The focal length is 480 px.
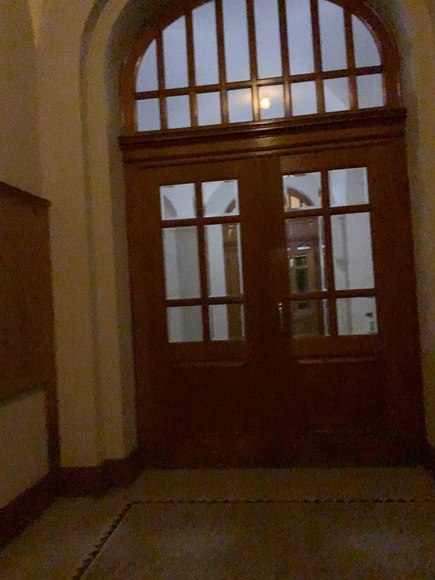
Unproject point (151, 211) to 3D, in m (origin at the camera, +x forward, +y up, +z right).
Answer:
(4.19, 0.63, -0.56)

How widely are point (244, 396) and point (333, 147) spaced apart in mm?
2207

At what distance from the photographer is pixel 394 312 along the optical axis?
3900 millimetres

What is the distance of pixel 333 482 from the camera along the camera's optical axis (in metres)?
3.62

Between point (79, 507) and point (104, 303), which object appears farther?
point (104, 303)

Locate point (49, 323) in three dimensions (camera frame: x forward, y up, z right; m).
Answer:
(3.68, -0.31, -1.27)

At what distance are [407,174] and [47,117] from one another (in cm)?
288

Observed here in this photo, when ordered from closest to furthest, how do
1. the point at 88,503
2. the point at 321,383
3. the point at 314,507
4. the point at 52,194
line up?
the point at 314,507, the point at 88,503, the point at 52,194, the point at 321,383

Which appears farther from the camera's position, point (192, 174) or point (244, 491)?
point (192, 174)

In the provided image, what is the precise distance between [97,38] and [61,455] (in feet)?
10.7

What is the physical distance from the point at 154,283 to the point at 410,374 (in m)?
2.24

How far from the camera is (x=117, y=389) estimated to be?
383 centimetres

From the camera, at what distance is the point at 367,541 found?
108 inches

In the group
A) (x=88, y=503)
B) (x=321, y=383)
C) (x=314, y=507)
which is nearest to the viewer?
(x=314, y=507)

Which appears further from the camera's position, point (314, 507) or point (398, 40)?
point (398, 40)

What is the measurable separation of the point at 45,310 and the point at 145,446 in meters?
1.45

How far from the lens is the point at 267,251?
4.05m

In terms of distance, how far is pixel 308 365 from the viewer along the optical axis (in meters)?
4.01

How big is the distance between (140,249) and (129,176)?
2.08ft

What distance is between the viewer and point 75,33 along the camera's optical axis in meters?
3.75

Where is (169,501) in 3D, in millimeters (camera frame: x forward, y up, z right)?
(3436, -1547, -332)

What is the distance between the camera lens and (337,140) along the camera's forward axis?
400 centimetres

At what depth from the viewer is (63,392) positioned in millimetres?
3627
